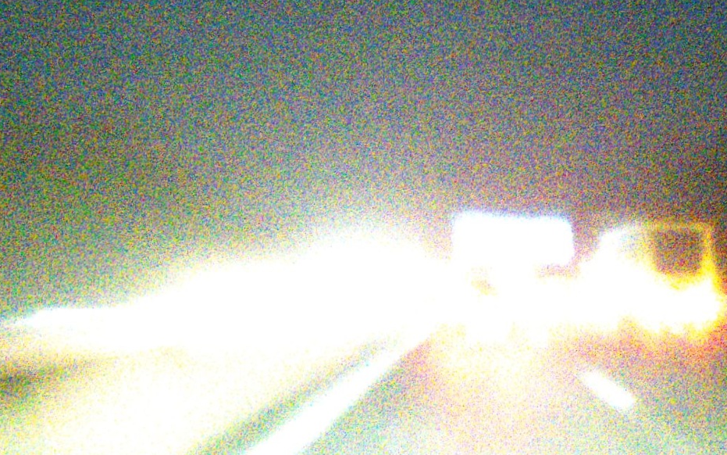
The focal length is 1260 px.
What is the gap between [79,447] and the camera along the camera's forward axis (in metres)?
9.26

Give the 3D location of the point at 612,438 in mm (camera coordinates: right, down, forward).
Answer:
(2483, 2016, 12373)

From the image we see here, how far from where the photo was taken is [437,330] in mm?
28590

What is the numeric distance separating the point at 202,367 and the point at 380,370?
9.81 m

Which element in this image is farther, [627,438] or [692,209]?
[692,209]

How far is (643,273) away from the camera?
46.8 m

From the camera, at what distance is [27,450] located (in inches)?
325

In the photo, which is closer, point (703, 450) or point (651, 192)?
point (703, 450)

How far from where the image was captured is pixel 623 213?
4705 cm

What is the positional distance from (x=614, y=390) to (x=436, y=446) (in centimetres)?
780

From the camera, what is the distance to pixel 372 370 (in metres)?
22.8

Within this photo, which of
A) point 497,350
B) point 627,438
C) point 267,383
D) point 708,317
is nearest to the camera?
point 627,438

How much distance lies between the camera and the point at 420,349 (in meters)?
28.8

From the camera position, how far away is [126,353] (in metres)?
10.9

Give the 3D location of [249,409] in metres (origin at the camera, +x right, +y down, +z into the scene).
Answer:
(-1.34, 2.05, 15.15)

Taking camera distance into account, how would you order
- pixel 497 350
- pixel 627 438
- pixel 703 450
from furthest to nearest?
pixel 497 350, pixel 627 438, pixel 703 450

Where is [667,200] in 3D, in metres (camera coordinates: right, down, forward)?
(11.47, -1.00, 46.88)

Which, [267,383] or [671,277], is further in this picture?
[671,277]

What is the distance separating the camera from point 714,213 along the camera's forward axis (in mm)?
46687

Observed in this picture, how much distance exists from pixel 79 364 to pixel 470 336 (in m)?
19.5

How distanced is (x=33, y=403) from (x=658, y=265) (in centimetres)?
4050

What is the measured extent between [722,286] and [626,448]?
36.3 meters

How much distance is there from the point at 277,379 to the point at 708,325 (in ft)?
105
